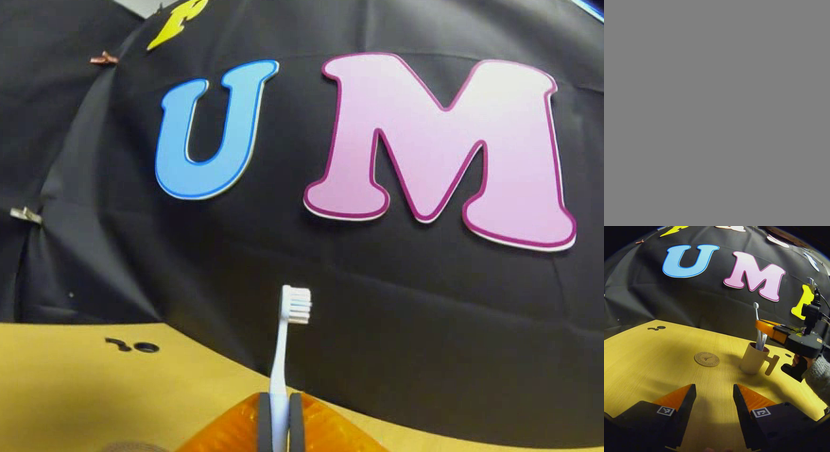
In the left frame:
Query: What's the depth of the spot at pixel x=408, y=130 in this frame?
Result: Close to 0.359 m.
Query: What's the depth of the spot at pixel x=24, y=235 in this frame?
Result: Close to 0.673 m.
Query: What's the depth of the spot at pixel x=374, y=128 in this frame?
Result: Close to 0.385 m.
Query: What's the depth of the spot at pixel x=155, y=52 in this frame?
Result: Close to 0.710 m.
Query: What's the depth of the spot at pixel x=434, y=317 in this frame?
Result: Close to 0.327 m.
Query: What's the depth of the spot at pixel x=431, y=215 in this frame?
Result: Close to 0.337 m.
